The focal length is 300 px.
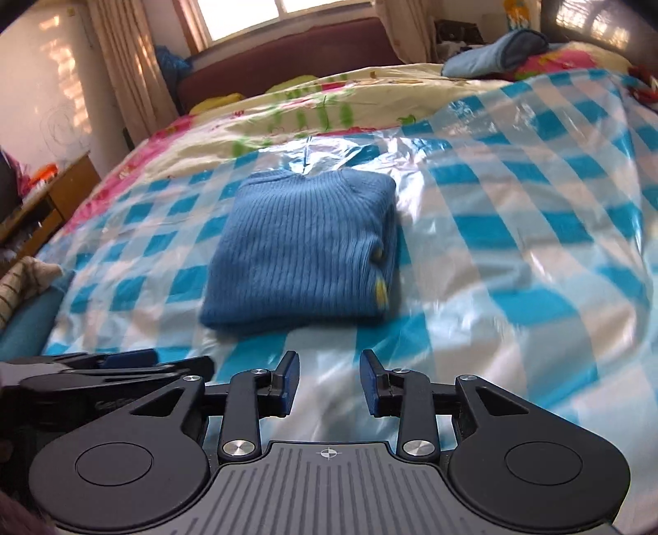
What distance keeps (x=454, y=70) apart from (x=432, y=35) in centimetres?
118.9

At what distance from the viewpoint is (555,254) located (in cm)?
24.2

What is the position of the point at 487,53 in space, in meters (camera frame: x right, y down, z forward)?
(0.424, -0.614, 0.568)

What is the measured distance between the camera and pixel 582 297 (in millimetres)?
170

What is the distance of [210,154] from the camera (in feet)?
2.142

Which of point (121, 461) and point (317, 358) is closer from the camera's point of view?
point (121, 461)

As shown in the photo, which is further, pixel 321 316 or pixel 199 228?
pixel 199 228

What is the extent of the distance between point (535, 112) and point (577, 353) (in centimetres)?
45.8

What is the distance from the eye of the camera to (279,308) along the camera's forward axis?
0.243 m

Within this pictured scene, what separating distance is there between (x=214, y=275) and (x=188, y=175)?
460 mm

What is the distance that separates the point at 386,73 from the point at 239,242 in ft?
3.251

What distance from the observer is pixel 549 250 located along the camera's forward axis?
24.7cm

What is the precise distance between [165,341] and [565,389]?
0.351 meters

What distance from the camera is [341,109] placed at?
592 mm

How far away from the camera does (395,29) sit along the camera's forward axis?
4.756ft

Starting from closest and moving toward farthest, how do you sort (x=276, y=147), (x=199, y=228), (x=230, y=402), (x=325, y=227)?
(x=230, y=402), (x=325, y=227), (x=199, y=228), (x=276, y=147)

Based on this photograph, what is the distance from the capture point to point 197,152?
67.8 centimetres

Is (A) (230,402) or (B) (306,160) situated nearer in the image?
(A) (230,402)

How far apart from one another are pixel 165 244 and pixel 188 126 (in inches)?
38.90

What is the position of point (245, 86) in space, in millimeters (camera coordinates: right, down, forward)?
(-610, -1419, 1828)

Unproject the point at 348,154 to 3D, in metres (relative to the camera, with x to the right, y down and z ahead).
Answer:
(0.030, -0.208, 0.467)

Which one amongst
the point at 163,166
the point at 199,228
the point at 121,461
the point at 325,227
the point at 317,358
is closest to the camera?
the point at 121,461

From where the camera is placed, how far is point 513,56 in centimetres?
51.5
